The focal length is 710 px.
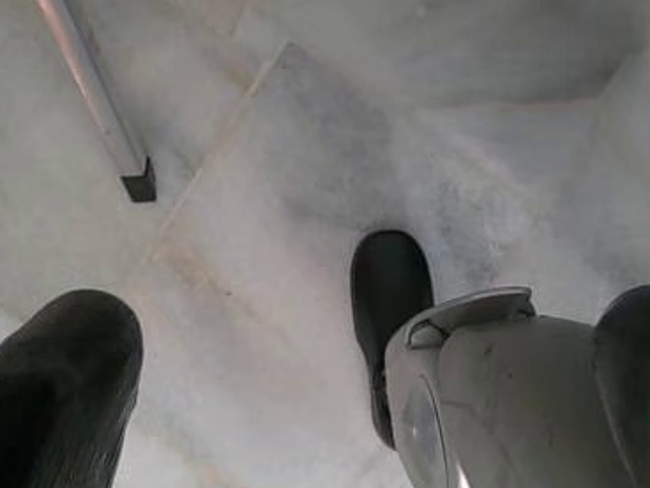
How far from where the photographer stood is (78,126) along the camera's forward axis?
23.53 inches

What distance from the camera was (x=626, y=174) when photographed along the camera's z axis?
1.987 ft

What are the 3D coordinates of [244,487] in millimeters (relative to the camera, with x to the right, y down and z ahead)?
(-71, 216, 620)

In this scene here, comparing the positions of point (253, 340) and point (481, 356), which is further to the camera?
point (253, 340)

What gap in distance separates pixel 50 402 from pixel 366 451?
1.892 ft

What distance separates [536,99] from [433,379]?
347 millimetres

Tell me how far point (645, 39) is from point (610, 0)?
43 mm

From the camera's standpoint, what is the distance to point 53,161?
0.600 m

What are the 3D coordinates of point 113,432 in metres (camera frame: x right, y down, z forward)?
(-0.026, 0.023, 0.086)

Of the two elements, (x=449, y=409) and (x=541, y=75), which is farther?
(x=541, y=75)

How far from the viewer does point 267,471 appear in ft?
2.031

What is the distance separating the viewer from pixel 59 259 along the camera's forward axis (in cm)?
60.6

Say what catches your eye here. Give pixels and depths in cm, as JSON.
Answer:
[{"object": "marble floor", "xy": [281, 83], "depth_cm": 59.9}]

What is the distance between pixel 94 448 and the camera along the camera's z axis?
0.252 feet

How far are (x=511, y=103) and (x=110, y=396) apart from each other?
0.564m

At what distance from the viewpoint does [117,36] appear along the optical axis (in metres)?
0.594

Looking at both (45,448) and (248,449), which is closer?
(45,448)

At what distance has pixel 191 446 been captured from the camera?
0.618 metres
